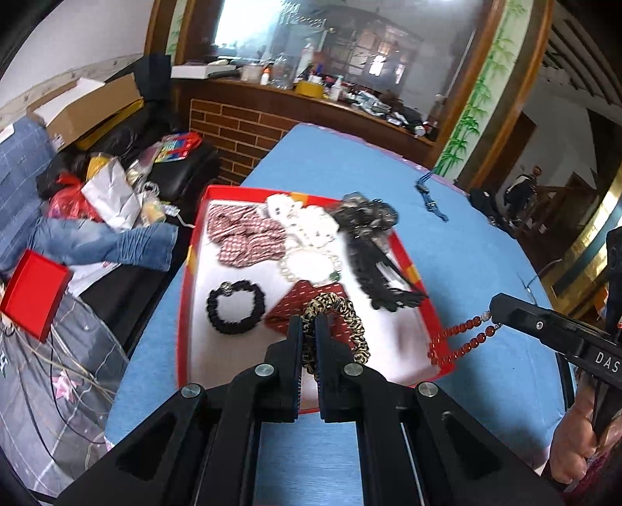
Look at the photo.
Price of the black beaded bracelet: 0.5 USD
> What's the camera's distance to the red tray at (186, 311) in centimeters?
about 18.2 cm
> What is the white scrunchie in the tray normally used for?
It is used to tie back hair.
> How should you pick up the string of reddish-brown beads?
Gently, without pulling the string
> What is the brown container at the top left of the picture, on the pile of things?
An open cardboard box
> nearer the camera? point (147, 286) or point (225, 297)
point (225, 297)
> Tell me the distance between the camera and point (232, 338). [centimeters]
about 19.1 cm
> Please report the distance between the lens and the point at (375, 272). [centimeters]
about 26.0 cm
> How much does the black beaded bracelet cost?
0.5 USD
